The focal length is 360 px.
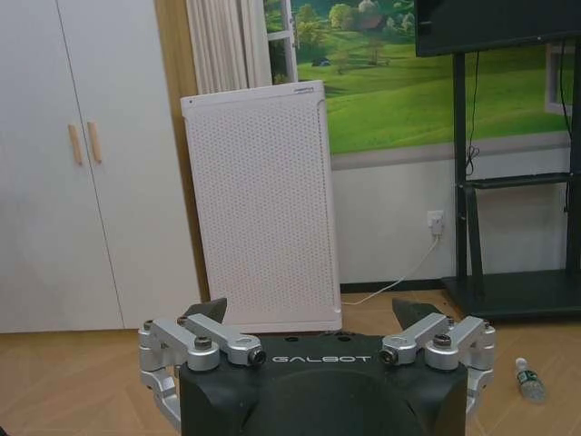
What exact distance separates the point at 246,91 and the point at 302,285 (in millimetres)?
796

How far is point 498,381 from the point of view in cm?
113.7

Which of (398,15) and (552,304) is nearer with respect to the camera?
(552,304)

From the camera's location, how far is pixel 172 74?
1.472m

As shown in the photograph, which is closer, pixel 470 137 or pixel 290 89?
pixel 290 89

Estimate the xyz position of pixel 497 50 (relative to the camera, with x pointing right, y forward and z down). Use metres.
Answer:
(0.959, 1.666, -0.811)

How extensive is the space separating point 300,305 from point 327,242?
0.965ft

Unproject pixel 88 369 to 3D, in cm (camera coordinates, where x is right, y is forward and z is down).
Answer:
(-86.5, 149.8, 62.0)

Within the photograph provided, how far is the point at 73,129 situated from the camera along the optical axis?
149.4cm

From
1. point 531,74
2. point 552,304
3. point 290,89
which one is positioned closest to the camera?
point 290,89

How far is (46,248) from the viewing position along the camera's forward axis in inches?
64.11

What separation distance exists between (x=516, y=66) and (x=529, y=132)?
12.42 inches

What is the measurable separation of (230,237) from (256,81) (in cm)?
76.3

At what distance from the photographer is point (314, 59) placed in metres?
1.787

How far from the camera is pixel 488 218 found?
1.830 meters

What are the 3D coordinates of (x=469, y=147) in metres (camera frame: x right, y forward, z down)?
(0.882, 1.774, -0.375)

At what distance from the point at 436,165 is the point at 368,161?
342 millimetres

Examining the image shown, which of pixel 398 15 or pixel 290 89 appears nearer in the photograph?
pixel 290 89

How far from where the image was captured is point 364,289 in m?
1.991

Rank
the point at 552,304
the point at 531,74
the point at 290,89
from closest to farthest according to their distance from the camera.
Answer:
the point at 290,89, the point at 552,304, the point at 531,74

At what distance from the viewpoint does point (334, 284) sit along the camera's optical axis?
1450 millimetres

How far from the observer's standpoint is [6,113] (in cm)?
151.6

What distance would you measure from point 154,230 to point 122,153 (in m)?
0.349
